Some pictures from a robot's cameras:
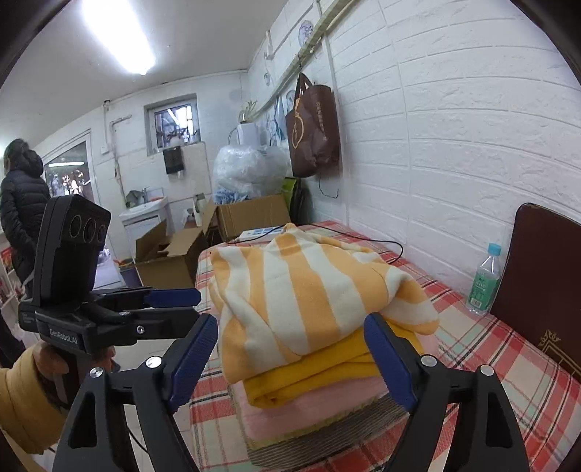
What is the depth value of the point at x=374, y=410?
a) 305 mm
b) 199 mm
b)
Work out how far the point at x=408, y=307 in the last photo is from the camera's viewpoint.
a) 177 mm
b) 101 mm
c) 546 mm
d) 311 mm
a)
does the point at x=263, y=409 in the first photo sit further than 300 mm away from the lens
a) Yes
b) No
b)
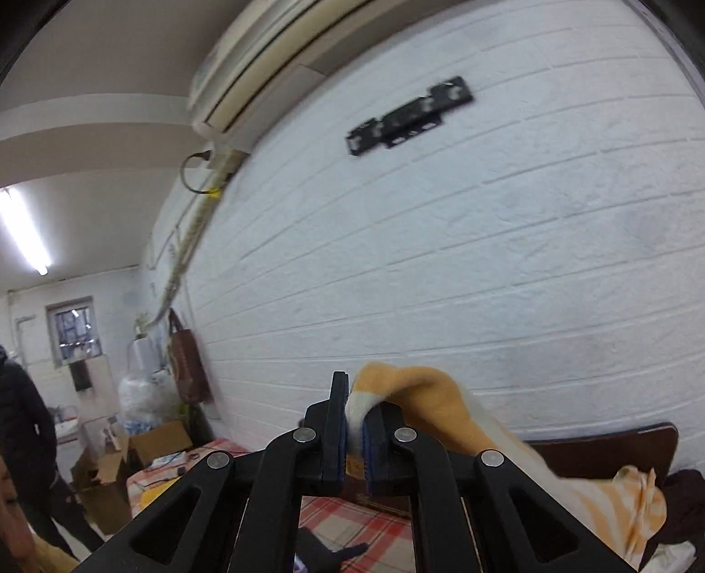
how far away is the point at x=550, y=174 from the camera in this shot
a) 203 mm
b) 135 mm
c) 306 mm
c)
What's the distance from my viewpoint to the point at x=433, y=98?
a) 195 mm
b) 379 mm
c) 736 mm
b)
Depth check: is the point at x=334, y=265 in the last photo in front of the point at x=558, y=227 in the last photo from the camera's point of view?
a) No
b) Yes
a)
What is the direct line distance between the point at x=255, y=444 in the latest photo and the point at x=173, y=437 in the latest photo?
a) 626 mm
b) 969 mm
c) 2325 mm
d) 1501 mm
a)
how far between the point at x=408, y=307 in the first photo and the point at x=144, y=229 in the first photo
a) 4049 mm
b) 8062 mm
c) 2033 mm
c)
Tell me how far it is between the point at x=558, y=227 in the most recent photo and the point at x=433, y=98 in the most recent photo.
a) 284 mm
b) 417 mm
a)
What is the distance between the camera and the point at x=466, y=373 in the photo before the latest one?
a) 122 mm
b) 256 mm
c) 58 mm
c)
